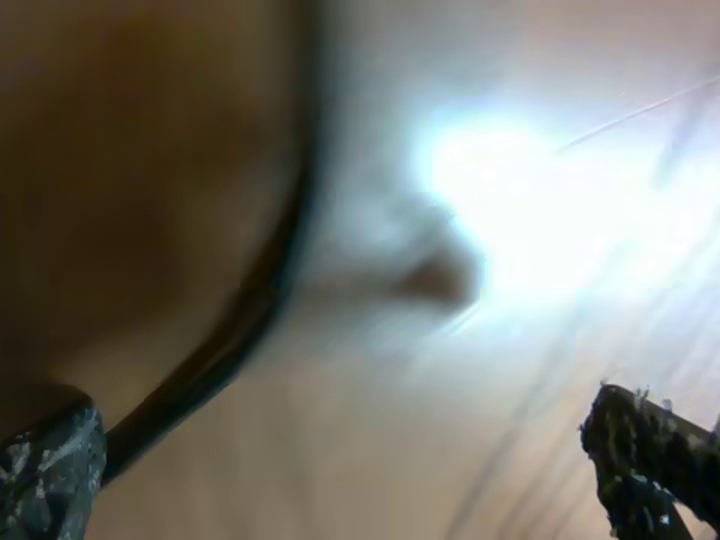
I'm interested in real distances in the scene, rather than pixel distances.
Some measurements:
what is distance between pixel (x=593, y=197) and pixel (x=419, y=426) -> Around 7.0 centimetres
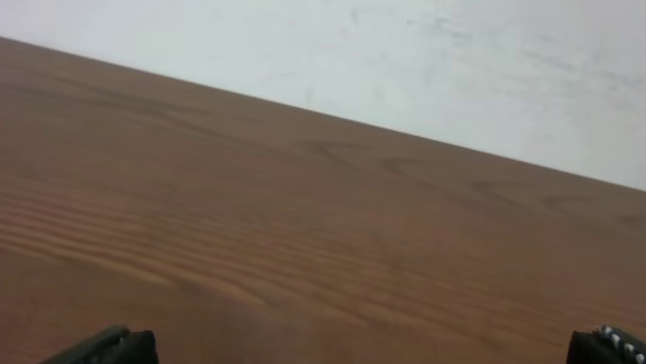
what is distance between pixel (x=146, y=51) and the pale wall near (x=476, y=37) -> Around 41.6 centimetres
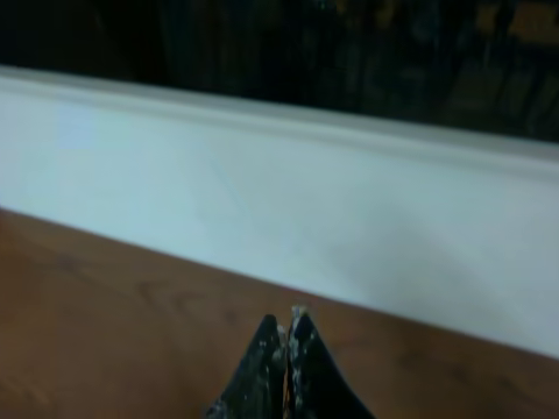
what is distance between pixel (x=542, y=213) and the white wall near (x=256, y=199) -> Around 43.0 centimetres
